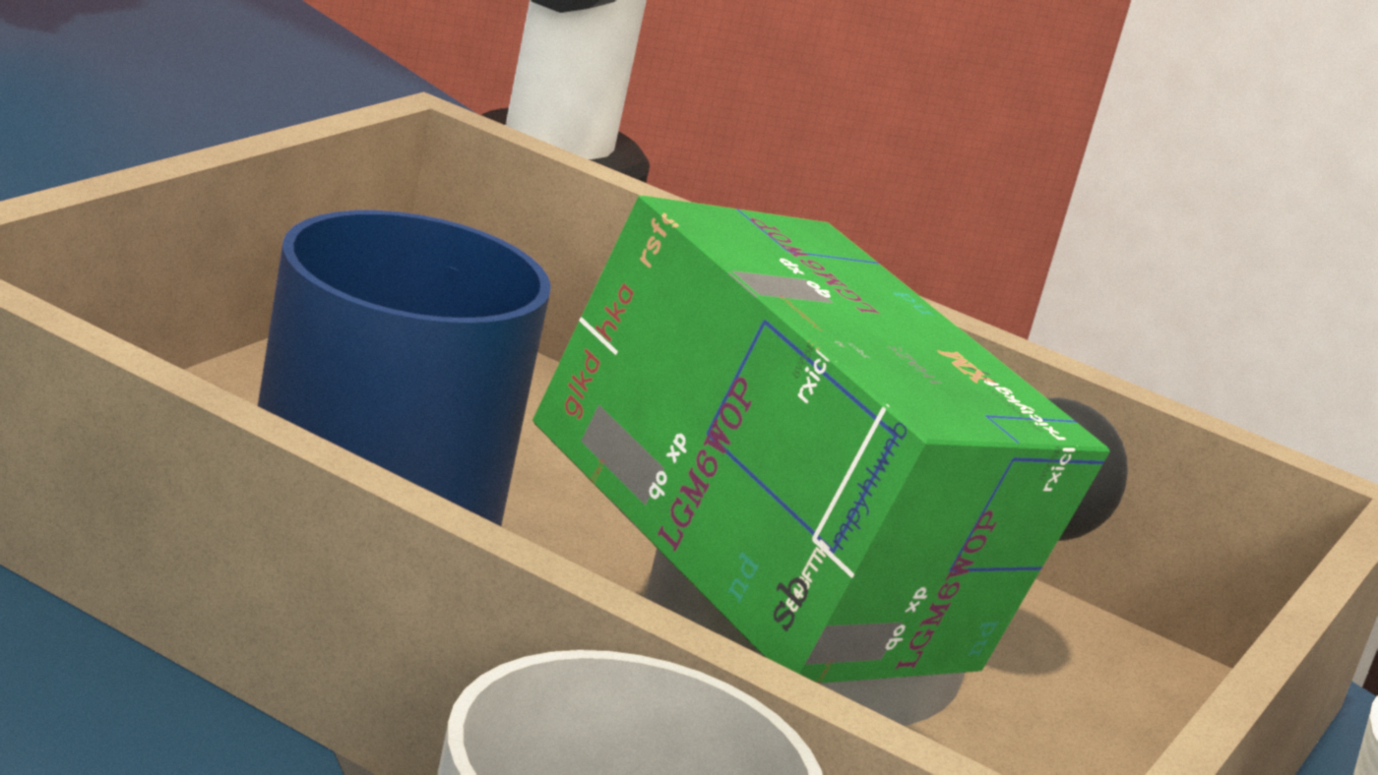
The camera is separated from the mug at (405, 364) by 622 millimetres.
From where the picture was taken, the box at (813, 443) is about 548 millimetres away.
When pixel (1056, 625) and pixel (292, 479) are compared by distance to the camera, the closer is pixel (292, 479).
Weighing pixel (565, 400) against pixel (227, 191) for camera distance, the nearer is pixel (565, 400).
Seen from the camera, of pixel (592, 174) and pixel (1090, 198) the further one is pixel (1090, 198).
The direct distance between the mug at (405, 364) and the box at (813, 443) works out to 131 millimetres.
